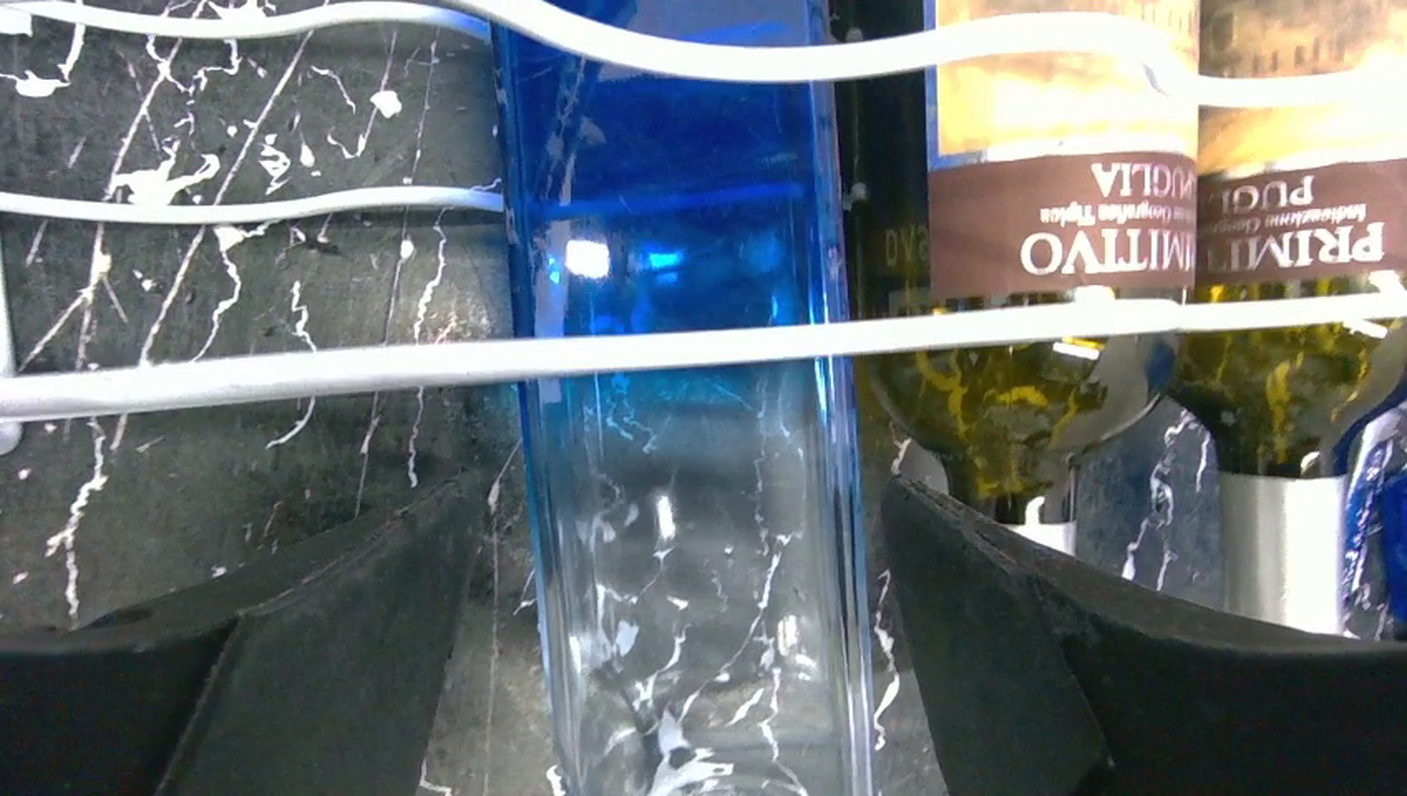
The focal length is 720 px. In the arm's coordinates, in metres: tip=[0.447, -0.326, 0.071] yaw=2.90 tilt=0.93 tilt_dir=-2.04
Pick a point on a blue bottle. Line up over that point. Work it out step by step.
Blue bottle: pixel (671, 173)
Going straight down, the gripper lands at: (631, 474)
Error right in the image ≈ 0.006 m
Error up in the image ≈ 0.077 m
Image right, in the arm's axes = (cos(yaw), sin(yaw)) = (cos(2.90), sin(2.90)) = (-0.971, 0.239)
Image up, in the arm's axes = (-sin(yaw), cos(yaw)) = (-0.239, -0.971)
Move = error right × image right + error up × image up = 0.006 × (-0.971, 0.239) + 0.077 × (-0.239, -0.971) = (-0.024, -0.073) m
New position = tip + move = (0.447, -0.326) + (-0.024, -0.073) = (0.423, -0.399) m
Length of the move = √((-0.024)² + (-0.073)²) = 0.077 m
Lined up before moving (within 0.02 m)? 0.077 ≥ 0.02, so no
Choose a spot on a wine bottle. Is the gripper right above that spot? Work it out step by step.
Wine bottle: pixel (1017, 161)
Going straight down, the gripper lands at: (631, 474)
Error right in the image ≈ 0.059 m
Error up in the image ≈ 0.064 m
Image right, in the arm's axes = (cos(yaw), sin(yaw)) = (cos(2.90), sin(2.90)) = (-0.971, 0.239)
Image up, in the arm's axes = (-sin(yaw), cos(yaw)) = (-0.239, -0.971)
Move = error right × image right + error up × image up = 0.059 × (-0.971, 0.239) + 0.064 × (-0.239, -0.971) = (-0.073, -0.048) m
New position = tip + move = (0.447, -0.326) + (-0.073, -0.048) = (0.374, -0.374) m
Length of the move = √((-0.073)² + (-0.048)²) = 0.087 m
Lined up (within 0.02 m)? 0.087 ≥ 0.02, so no
